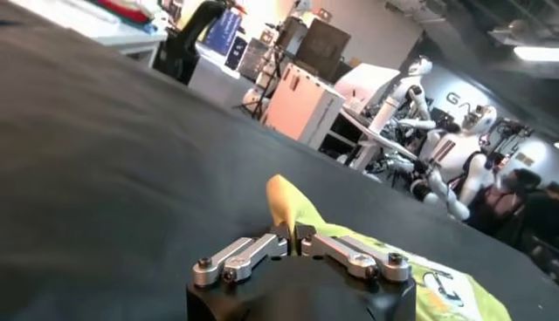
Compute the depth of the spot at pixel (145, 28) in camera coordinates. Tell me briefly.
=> That's 84.7 centimeters.
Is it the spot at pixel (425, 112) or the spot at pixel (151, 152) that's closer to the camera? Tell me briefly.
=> The spot at pixel (151, 152).
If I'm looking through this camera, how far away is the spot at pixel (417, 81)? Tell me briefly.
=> 283.9 centimeters.
